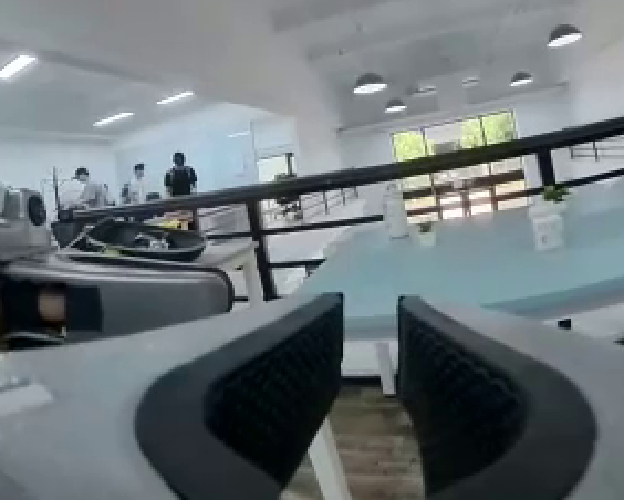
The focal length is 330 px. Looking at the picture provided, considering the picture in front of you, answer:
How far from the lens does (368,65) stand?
6.047 metres

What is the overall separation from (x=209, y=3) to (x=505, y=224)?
14.484 feet

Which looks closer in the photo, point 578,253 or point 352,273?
point 578,253

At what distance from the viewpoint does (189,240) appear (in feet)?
4.707

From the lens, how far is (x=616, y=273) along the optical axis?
48.3 cm

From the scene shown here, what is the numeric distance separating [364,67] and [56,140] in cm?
599.8

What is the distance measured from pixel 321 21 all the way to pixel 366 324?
5261mm

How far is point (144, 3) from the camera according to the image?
8.993 feet

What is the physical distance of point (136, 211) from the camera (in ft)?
6.822

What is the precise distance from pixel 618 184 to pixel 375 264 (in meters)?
1.058

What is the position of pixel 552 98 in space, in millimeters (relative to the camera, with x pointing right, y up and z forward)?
(4932, 2798, 5256)

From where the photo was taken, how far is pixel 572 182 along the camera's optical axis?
3.878ft

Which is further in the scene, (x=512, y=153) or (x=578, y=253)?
(x=512, y=153)

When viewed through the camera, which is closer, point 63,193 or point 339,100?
point 63,193

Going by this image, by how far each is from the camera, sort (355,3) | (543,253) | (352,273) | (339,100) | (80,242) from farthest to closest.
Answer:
(339,100), (355,3), (80,242), (352,273), (543,253)

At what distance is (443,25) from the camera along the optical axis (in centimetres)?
461.0

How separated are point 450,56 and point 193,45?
511.8cm

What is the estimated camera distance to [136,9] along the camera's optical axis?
2686 millimetres

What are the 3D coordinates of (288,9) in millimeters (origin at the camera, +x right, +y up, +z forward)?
(-482, 3625, 4278)

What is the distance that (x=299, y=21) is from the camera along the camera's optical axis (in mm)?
4439

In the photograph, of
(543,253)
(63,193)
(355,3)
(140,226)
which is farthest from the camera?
(63,193)

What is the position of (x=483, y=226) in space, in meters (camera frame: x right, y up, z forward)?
(0.569, 0.052, 1.047)

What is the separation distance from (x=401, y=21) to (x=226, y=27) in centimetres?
301.6
